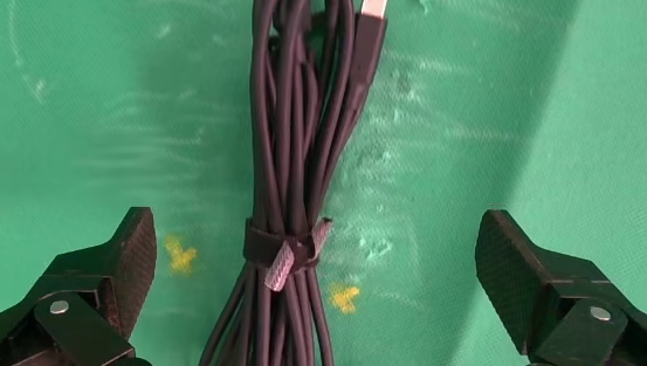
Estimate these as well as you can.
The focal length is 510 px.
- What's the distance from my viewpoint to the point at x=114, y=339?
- 9.1 cm or so.
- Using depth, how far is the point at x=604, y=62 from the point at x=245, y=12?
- Around 12.5 cm.
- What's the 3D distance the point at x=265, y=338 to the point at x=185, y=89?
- Somewhere around 9.0 cm.
